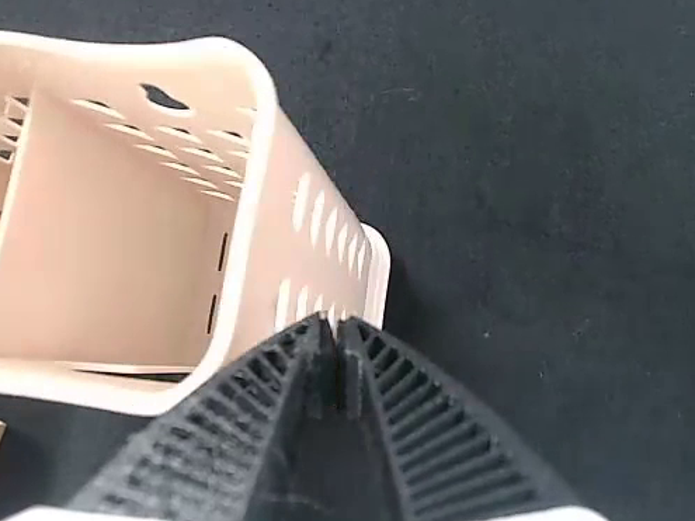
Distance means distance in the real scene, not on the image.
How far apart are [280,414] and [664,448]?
0.214 metres

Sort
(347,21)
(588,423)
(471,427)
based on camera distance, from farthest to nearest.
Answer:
(347,21) > (588,423) > (471,427)

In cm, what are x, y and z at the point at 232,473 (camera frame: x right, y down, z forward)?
(-1.6, 3.0, 9.0)

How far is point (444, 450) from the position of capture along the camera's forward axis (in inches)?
3.75

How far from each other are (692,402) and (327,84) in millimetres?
215

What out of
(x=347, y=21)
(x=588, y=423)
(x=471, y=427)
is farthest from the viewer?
(x=347, y=21)

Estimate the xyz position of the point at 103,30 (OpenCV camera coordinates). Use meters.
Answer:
(-0.127, -0.120, 0.335)

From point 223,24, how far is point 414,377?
267 mm

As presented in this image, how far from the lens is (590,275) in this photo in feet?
0.901

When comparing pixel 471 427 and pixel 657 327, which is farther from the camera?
pixel 657 327

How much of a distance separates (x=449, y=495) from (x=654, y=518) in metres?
0.210

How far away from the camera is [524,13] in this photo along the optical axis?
1.001 feet

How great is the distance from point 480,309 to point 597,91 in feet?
0.382

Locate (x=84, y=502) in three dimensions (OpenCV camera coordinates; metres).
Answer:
(-0.034, 0.031, 0.085)

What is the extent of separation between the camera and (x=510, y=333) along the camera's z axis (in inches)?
10.82

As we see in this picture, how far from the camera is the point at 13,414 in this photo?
0.970ft

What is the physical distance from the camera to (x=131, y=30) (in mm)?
332

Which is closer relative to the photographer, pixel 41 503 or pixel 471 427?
pixel 471 427

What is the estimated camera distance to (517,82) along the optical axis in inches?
11.72

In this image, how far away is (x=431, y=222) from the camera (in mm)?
289

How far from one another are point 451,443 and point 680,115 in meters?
0.249

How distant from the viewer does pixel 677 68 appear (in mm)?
288

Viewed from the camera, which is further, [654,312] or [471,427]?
[654,312]
